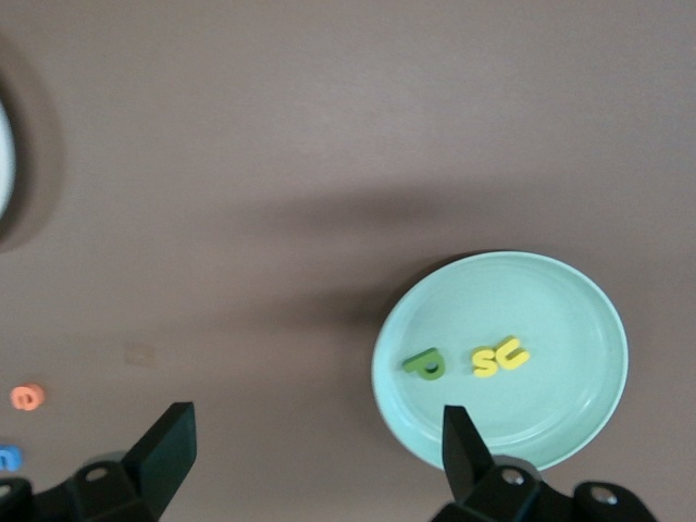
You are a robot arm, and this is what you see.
(1) How far is the plate at x=564, y=315 from me, looking through this camera in inches?
Solution: 13.3 inches
(2) How far should the hand move laterally to line up with the plate at x=564, y=315 in inches?
Solution: 7.3 inches to the right
(3) How far ahead along the tool axis is the green round-bodied letter at x=424, y=364 from the TCP in inches?
Solution: 7.2 inches
(4) Please report the left/right offset of the green round-bodied letter at x=424, y=364 from the gripper. Measure in inches.
Solution: 2.9 inches to the right
